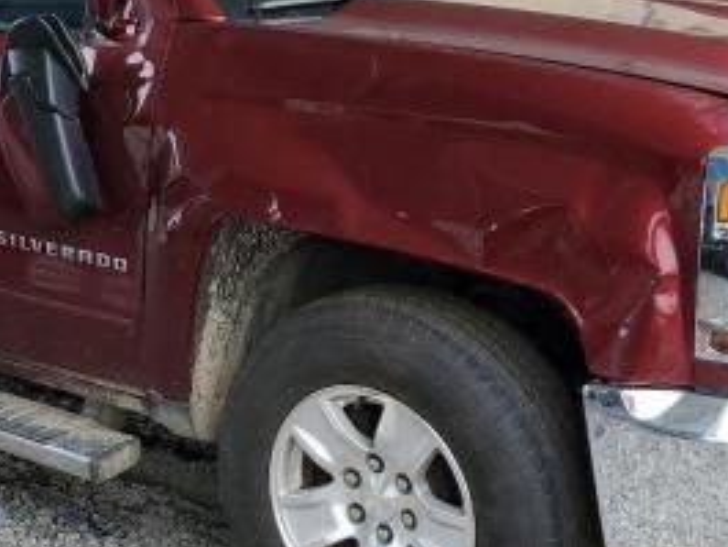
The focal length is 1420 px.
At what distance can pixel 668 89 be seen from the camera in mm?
2612

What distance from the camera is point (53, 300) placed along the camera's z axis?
11.2 feet

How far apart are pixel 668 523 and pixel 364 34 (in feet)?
3.78

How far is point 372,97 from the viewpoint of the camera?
285 cm

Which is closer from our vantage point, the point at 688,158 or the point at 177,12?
the point at 688,158

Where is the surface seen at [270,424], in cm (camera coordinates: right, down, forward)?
(-21, 33, 310)

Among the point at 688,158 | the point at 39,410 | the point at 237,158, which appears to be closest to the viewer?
the point at 688,158

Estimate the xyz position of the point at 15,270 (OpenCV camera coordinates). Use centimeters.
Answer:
(-87, -1, 348)

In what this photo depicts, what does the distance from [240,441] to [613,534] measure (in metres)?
0.88

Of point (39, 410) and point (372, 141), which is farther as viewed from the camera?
point (39, 410)

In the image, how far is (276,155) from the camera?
2.98 metres

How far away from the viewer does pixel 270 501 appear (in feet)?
10.3

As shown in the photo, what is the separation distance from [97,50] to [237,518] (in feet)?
3.68

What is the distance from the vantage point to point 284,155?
9.73 ft

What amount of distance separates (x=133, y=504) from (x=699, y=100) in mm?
2169

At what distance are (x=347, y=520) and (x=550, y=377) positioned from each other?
0.59m

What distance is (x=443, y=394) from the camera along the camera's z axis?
2807 mm

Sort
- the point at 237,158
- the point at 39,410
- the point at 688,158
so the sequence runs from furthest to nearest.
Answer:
the point at 39,410 > the point at 237,158 > the point at 688,158

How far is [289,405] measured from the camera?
306 centimetres

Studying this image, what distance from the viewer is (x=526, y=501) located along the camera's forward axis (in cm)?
276

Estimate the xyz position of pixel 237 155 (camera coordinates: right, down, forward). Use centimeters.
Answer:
(-27, -25, 303)

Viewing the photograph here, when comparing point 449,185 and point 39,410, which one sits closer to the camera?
point 449,185

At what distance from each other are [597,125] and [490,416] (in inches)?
23.3
